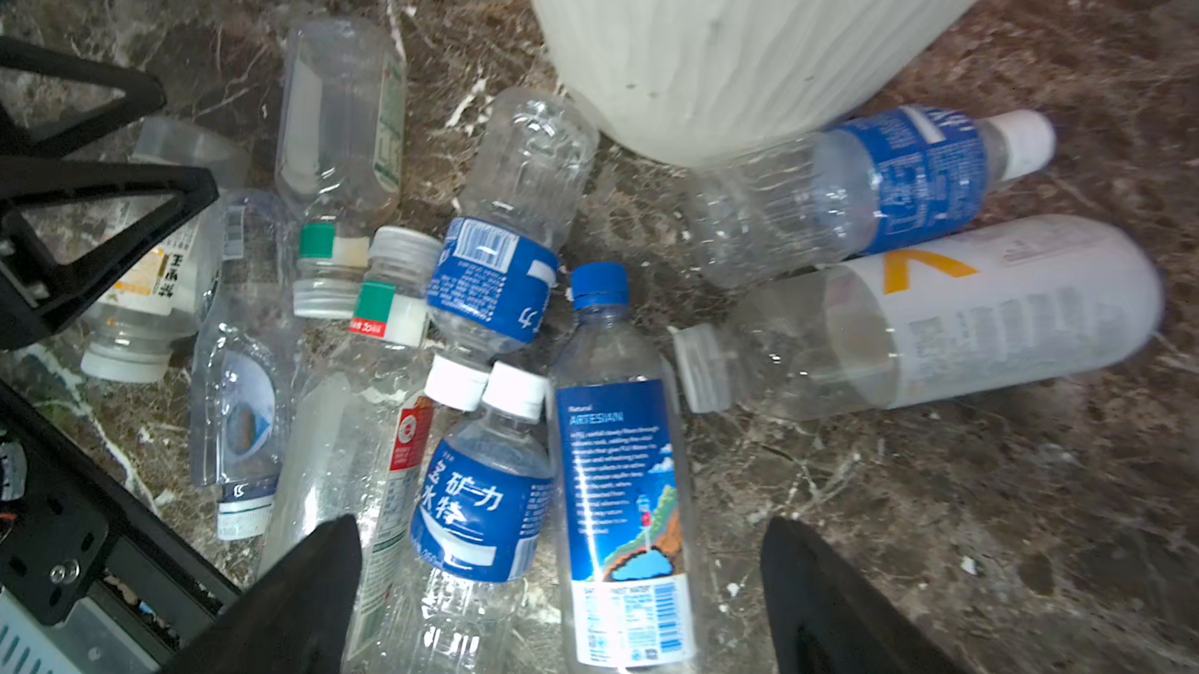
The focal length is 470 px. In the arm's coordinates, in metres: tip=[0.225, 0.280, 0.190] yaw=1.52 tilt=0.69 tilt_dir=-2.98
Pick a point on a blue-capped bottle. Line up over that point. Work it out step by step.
Blue-capped bottle: at (629, 555)
Spot straight below the gripper: (598, 457)
Error right in the picture ≈ 0.012 m
Error up in the picture ≈ -0.036 m
Picture right, in the arm's axes = (cos(yaw), sin(yaw)) = (cos(1.52), sin(1.52)) = (0.051, 0.999)
Picture up, in the arm's axes = (-sin(yaw), cos(yaw)) = (-0.999, 0.051)
Move = error right × picture right + error up × picture up = 0.012 × (0.051, 0.999) + (-0.036) × (-0.999, 0.051) = (0.037, 0.010) m
New position = tip + move = (0.225, 0.280) + (0.037, 0.010) = (0.262, 0.290) m
Distance to move = √(0.037² + 0.010²) = 0.038 m
Lined up before the move (within 0.02 m)? 0.038 ≥ 0.02, so no
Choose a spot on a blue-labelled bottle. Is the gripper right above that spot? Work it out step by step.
Blue-labelled bottle: at (881, 183)
Spot straight below the gripper: (598, 457)
Error right in the picture ≈ 0.129 m
Error up in the picture ≈ 0.112 m
Picture right, in the arm's axes = (cos(yaw), sin(yaw)) = (cos(1.52), sin(1.52)) = (0.051, 0.999)
Picture up, in the arm's axes = (-sin(yaw), cos(yaw)) = (-0.999, 0.051)
Move = error right × picture right + error up × picture up = 0.129 × (0.051, 0.999) + 0.112 × (-0.999, 0.051) = (-0.105, 0.135) m
New position = tip + move = (0.225, 0.280) + (-0.105, 0.135) = (0.120, 0.415) m
Distance to move = √((-0.105)² + 0.135²) = 0.171 m
Lined up (within 0.02 m)? 0.171 ≥ 0.02, so no
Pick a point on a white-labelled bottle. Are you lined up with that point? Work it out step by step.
White-labelled bottle: at (1030, 299)
Spot straight below the gripper: (598, 457)
Error right in the picture ≈ 0.175 m
Error up in the picture ≈ 0.060 m
Picture right, in the arm's axes = (cos(yaw), sin(yaw)) = (cos(1.52), sin(1.52)) = (0.051, 0.999)
Picture up, in the arm's axes = (-sin(yaw), cos(yaw)) = (-0.999, 0.051)
Move = error right × picture right + error up × picture up = 0.175 × (0.051, 0.999) + 0.060 × (-0.999, 0.051) = (-0.051, 0.178) m
New position = tip + move = (0.225, 0.280) + (-0.051, 0.178) = (0.174, 0.458) m
Distance to move = √((-0.051)² + 0.178²) = 0.185 m
Lined up (within 0.02 m)? 0.185 ≥ 0.02, so no
